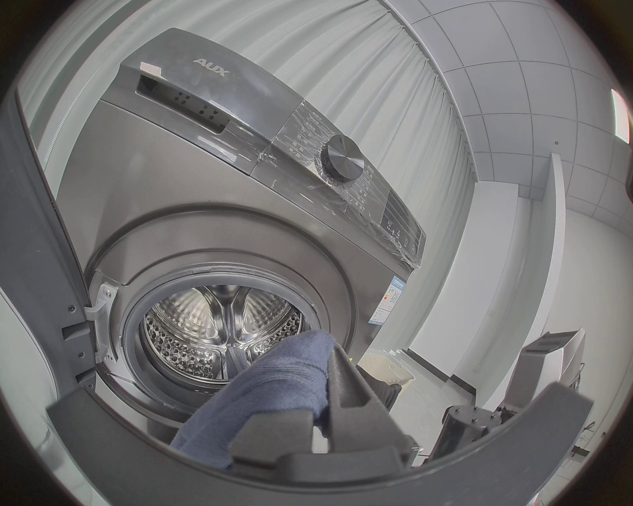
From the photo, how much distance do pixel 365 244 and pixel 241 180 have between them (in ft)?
0.64

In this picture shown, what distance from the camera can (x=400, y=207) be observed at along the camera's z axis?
0.958ft

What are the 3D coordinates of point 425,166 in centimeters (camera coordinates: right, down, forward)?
(92.1, -73.0, 120.6)

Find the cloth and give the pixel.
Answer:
[278, 388]

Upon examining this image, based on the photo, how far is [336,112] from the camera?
0.76 metres

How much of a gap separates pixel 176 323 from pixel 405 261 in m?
0.62

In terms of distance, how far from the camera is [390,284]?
332 mm

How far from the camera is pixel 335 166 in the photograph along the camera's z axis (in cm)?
18.2

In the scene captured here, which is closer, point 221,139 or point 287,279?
point 221,139

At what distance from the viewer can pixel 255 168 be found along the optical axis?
0.526 ft

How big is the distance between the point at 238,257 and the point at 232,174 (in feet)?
0.30

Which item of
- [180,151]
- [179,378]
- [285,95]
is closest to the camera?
[180,151]

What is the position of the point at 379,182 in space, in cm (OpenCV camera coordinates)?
(10.0, -11.2, 25.2)

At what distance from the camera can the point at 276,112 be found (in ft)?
0.49

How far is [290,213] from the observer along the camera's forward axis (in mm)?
193

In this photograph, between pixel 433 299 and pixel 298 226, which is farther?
pixel 433 299

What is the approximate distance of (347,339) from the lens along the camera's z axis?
320mm

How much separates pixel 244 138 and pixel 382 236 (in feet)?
0.78
